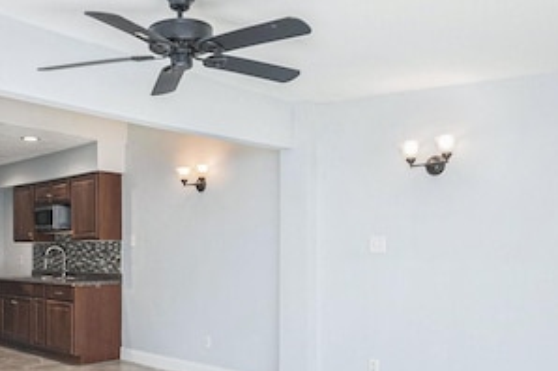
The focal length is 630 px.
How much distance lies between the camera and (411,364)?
176 inches

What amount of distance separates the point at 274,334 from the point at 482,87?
99.5 inches

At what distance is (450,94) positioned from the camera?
4483mm

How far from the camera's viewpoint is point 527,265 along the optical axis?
4.09 metres

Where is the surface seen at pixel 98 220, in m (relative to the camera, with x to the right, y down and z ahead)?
(-1.99, 0.38, 6.77)

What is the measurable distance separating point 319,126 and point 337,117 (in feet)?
0.54

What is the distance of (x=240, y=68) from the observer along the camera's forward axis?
9.90 ft

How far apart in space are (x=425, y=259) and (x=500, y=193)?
66cm

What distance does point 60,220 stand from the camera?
23.5 feet

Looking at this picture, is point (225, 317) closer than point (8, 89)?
No

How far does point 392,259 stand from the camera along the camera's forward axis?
182 inches

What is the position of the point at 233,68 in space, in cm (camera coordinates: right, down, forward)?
(-22, -54, 301)

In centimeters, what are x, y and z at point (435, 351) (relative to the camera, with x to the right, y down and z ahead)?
(108, 116, 438)

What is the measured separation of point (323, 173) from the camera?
503 centimetres

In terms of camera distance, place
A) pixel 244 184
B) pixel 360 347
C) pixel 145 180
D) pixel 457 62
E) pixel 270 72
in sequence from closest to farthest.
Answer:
pixel 270 72
pixel 457 62
pixel 360 347
pixel 244 184
pixel 145 180

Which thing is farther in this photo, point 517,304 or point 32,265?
point 32,265

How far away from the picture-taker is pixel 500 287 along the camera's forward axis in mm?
4180

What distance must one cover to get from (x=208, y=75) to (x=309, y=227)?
146cm

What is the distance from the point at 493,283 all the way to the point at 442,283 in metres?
0.34

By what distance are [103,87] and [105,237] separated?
3537 mm

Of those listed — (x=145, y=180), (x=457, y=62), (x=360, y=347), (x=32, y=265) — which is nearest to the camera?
(x=457, y=62)

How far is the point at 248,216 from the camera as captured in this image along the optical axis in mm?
5606

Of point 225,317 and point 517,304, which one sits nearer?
point 517,304
